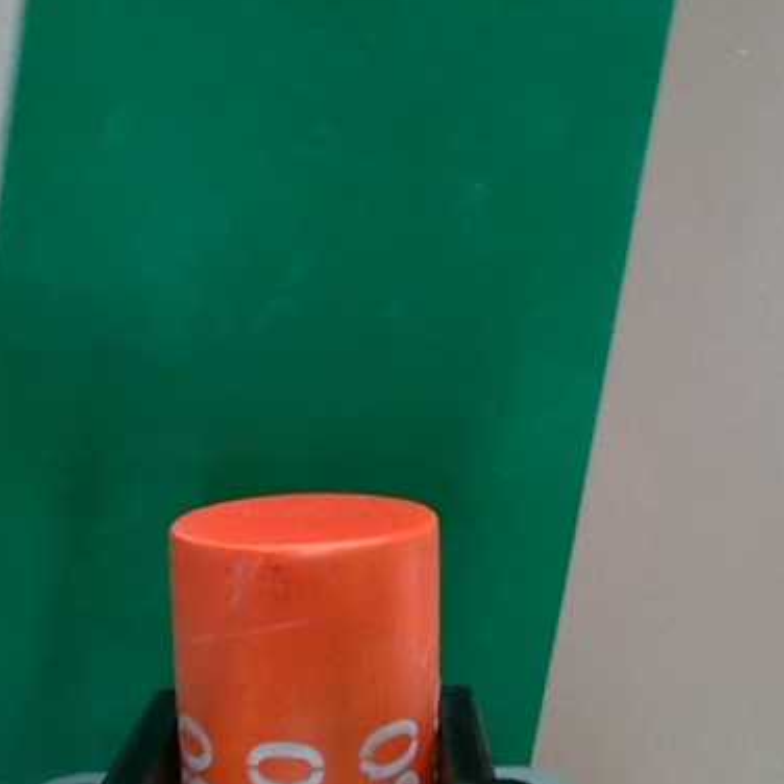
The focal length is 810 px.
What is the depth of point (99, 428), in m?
0.175
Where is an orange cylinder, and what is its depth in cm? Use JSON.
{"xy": [305, 593], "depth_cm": 11.8}
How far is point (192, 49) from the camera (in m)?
0.169
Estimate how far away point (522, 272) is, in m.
0.197
